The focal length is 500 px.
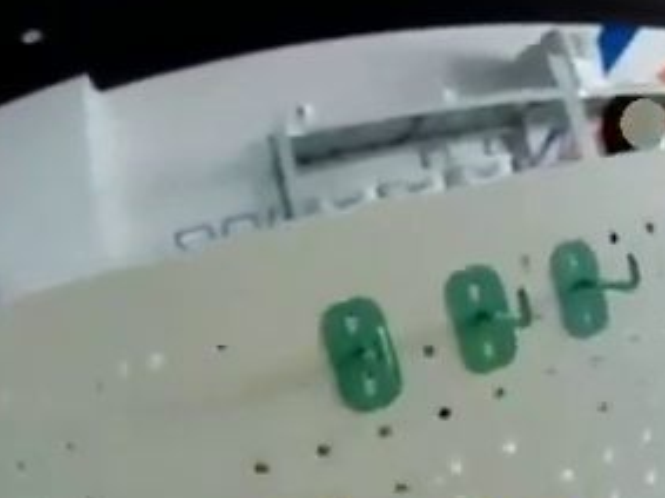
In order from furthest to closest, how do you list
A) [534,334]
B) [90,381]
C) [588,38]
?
[588,38] > [534,334] > [90,381]

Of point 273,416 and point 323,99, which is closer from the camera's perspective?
point 273,416

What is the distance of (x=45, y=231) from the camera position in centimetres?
227.4

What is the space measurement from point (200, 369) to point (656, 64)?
420.5 centimetres

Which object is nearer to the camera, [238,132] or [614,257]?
[614,257]

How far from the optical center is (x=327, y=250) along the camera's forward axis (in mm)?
194

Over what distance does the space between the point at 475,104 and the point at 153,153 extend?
5.688 feet

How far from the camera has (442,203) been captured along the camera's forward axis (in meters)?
0.20

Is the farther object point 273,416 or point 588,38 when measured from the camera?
point 588,38

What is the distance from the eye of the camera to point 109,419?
178mm

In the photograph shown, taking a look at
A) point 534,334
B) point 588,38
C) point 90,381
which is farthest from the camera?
point 588,38

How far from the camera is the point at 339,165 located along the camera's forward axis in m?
2.70

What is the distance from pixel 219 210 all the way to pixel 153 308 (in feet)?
8.29

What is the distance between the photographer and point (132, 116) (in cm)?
263.6

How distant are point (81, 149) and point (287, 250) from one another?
2.59 metres

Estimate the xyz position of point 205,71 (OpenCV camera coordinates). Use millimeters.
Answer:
(-752, -1023, 2711)

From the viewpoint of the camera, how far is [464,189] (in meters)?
0.20

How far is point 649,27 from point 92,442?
4411 mm

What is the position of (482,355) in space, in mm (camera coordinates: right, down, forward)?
(62, 44, 196)

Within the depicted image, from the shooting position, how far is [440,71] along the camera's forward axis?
113.09 inches

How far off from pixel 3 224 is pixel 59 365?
2.65m

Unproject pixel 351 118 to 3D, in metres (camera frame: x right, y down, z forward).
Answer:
(0.077, -0.597, 2.242)

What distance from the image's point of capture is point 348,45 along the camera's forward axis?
2816 millimetres
